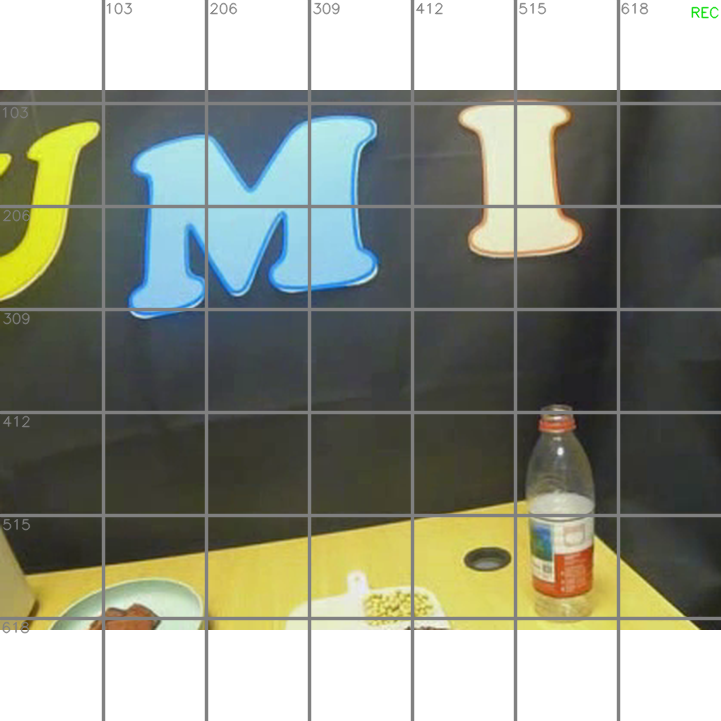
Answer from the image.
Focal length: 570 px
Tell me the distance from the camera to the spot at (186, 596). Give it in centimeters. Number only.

54.6

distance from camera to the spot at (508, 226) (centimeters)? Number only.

74.5

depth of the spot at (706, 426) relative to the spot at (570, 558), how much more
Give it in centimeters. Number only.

24.6

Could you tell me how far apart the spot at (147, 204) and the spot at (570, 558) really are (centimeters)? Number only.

74.2

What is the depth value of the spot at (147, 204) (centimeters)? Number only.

72.6

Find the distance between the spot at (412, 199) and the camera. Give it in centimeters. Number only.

74.3

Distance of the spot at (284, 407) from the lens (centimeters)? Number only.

75.0

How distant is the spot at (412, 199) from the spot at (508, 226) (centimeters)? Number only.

14.2

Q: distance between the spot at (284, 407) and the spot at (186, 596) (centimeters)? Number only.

30.8

